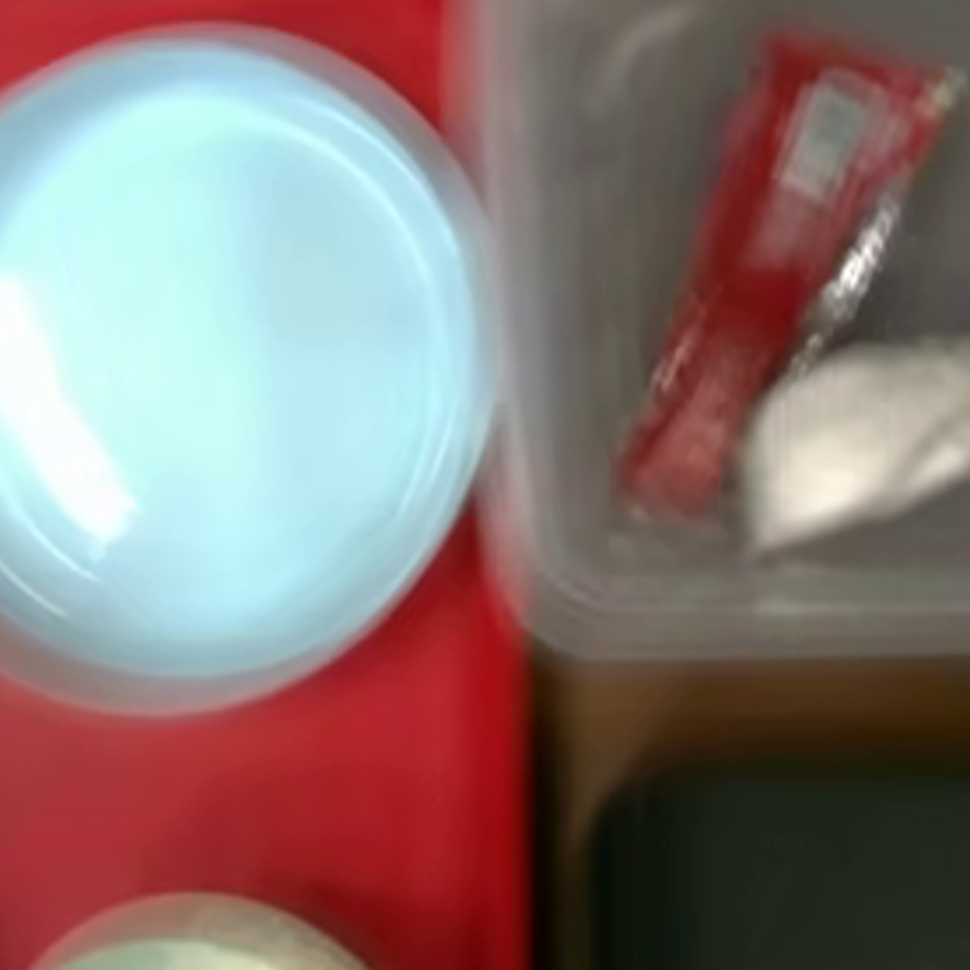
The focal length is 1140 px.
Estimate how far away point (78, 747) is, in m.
0.329
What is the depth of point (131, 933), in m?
0.276
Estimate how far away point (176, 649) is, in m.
0.318
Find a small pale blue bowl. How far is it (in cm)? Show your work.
Location: (173, 393)
Opposite edges: (152, 36), (195, 710)
Size in pixels = sqrt((195 - 152)**2 + (710 - 36)**2) = 675 px
Real size ~ 19.5 cm
Distance from the camera = focal length * real size / size in pixels = 1140 * 19.5 / 675 = 32.9 cm
